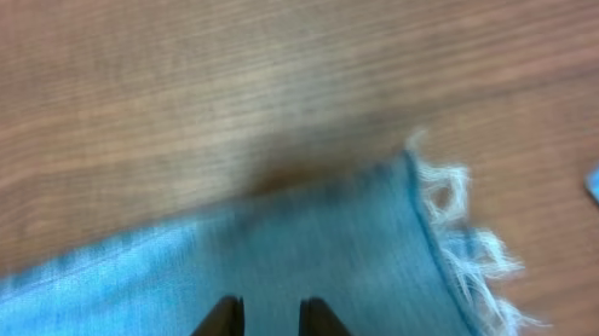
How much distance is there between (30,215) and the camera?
0.164 m

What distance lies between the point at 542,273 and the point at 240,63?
15.4cm

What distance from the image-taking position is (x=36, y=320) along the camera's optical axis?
0.532 feet

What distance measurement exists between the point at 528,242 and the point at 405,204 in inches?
2.06

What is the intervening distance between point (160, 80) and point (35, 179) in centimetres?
7.1

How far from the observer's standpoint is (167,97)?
166 mm

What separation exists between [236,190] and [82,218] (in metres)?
0.069

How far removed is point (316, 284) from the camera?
165 millimetres

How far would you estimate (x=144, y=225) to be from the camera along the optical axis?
16.5cm

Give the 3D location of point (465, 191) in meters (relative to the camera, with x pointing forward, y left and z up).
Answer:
(0.168, -0.068, -0.010)

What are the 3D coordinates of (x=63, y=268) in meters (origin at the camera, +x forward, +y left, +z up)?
(0.163, 0.103, -0.044)

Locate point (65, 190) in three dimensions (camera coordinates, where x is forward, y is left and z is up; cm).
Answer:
(16.4, 10.3, -1.0)

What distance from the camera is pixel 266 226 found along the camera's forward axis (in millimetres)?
166

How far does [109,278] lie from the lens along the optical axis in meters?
0.164

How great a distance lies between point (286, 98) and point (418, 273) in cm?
9.1

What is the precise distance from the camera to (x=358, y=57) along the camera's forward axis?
167mm

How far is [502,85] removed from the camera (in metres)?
0.168

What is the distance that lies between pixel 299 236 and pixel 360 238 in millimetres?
25
